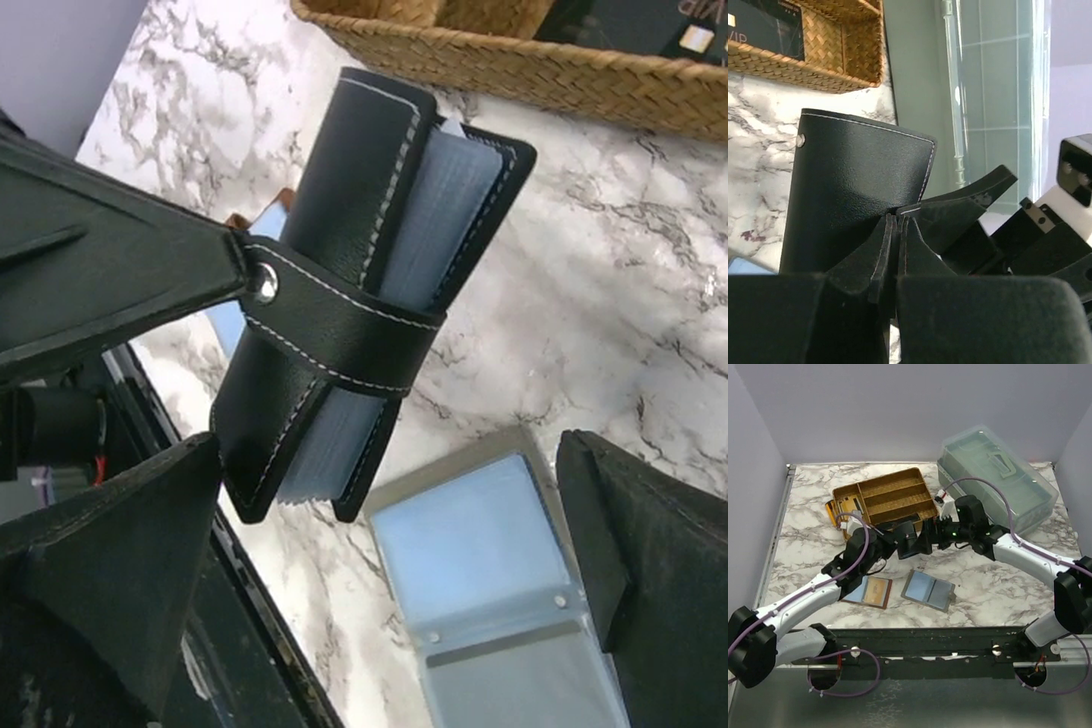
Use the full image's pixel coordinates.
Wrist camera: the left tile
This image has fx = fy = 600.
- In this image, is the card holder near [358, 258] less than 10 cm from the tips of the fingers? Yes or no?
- Yes.
